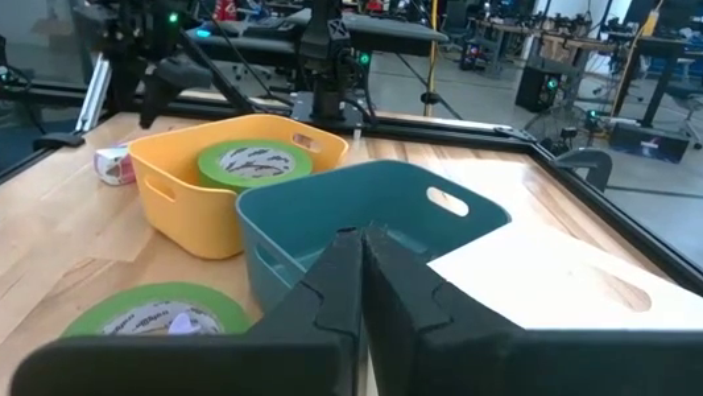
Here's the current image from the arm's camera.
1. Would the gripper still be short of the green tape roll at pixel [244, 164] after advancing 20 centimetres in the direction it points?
Yes.
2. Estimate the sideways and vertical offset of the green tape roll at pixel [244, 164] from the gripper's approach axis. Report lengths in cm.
Left 9.0 centimetres / down 9.0 centimetres.
